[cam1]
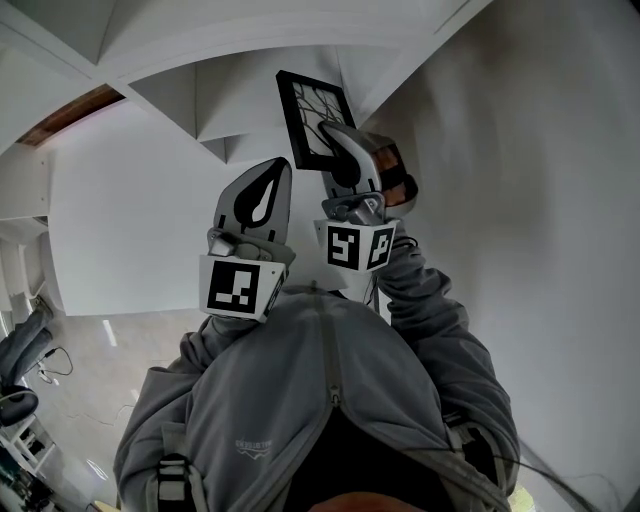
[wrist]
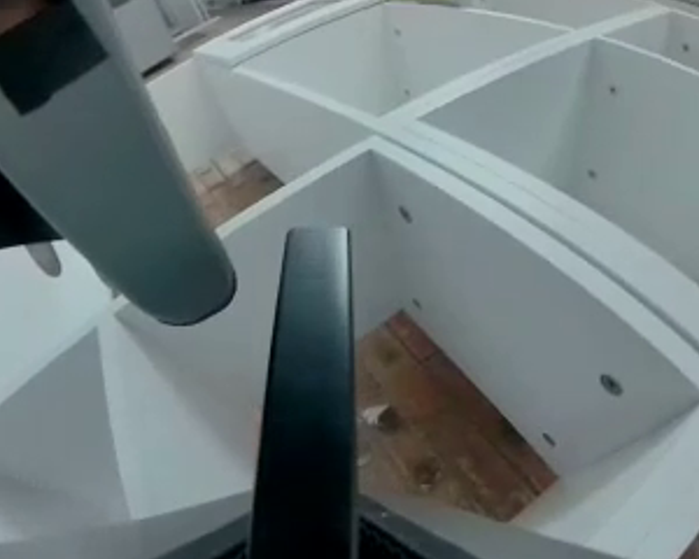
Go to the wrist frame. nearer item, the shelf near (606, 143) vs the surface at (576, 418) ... The surface at (576, 418)
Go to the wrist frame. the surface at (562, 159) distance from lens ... 42.8 centimeters
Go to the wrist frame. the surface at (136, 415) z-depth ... 17.6 centimeters
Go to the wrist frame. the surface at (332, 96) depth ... 62.9 centimeters
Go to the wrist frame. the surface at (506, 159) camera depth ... 36.0 centimeters
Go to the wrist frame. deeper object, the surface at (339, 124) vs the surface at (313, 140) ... The surface at (313, 140)
